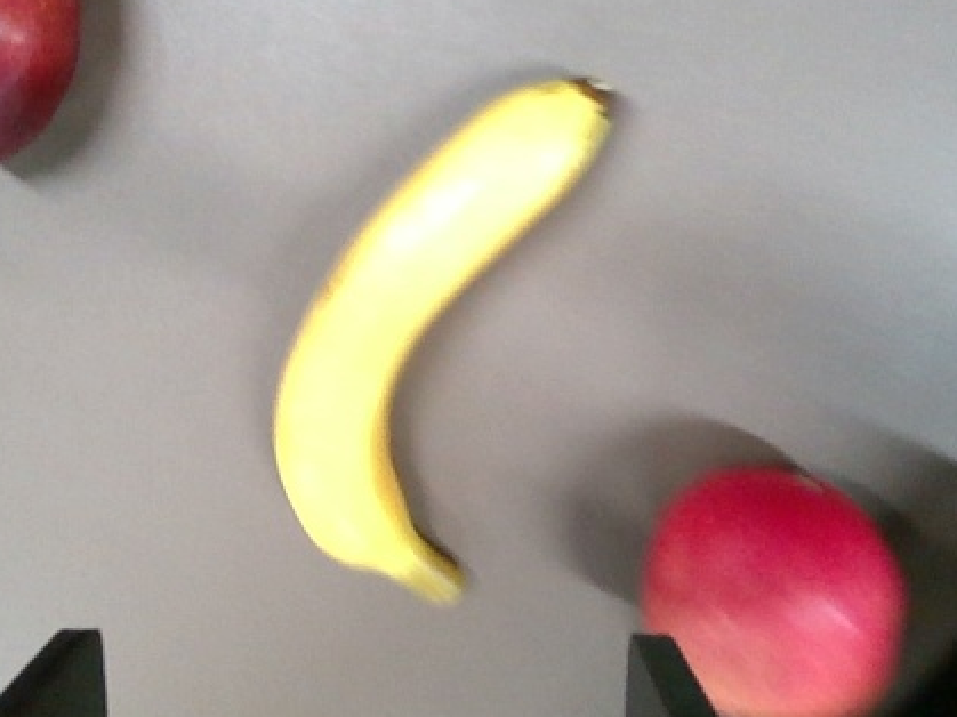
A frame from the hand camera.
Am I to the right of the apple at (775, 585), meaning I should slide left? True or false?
false

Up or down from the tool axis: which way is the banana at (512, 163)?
In the end effector's frame, the vertical direction toward the banana at (512, 163) is up.

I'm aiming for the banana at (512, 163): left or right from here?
In the photo, the banana at (512, 163) is found to the right of the gripper.

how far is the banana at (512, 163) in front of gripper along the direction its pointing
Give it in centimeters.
Counting only the direction the gripper points, the banana at (512, 163) is ahead of the jaw tips by 10.8 cm.

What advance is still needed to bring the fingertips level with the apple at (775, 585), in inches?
In the pointing direction, the distance still to close between the jaws and the apple at (775, 585) is 3.2 in.

